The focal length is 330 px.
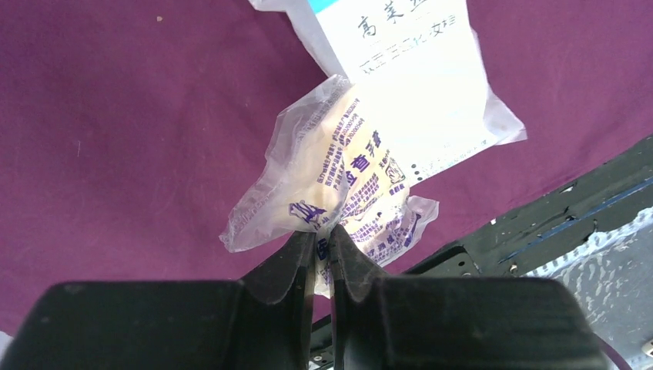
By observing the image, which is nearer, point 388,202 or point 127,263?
point 388,202

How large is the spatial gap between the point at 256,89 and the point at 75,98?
3.85 inches

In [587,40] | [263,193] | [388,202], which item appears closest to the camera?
[263,193]

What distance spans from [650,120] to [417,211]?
0.217 metres

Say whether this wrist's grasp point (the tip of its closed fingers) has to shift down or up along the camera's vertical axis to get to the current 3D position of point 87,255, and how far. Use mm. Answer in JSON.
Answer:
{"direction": "down", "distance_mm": 32}

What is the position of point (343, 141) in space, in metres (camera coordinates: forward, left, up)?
(0.145, -0.007, 0.020)

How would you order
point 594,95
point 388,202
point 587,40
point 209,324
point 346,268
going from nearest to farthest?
point 209,324, point 346,268, point 388,202, point 587,40, point 594,95

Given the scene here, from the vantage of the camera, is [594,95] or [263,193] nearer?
[263,193]

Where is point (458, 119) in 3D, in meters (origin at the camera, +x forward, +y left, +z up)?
(0.177, -0.071, 0.036)

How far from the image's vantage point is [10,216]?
21.5 cm

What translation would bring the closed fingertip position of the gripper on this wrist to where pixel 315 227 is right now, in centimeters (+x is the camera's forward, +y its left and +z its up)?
(-1.7, 0.2, 0.2)

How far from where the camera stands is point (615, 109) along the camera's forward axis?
9.53 inches

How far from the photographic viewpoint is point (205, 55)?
0.585 feet

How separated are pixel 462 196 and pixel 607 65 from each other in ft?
0.418

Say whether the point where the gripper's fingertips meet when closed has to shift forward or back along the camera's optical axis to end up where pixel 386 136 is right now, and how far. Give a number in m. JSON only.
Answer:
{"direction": "forward", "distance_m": 0.024}

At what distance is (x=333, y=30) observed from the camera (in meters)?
0.144

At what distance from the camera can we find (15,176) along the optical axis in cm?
20.0

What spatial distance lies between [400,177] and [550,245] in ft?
0.819

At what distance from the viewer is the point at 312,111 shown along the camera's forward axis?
149mm

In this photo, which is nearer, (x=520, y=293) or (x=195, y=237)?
(x=520, y=293)

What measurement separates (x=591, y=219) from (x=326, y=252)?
308 millimetres

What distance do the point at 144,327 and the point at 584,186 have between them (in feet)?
1.148

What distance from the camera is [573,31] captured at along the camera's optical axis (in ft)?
0.667

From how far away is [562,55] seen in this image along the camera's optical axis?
21.1 centimetres

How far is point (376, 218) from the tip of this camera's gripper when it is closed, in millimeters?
29

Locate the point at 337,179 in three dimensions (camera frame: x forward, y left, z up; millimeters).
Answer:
(140, -5, 3)

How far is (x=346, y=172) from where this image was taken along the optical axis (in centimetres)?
14.4
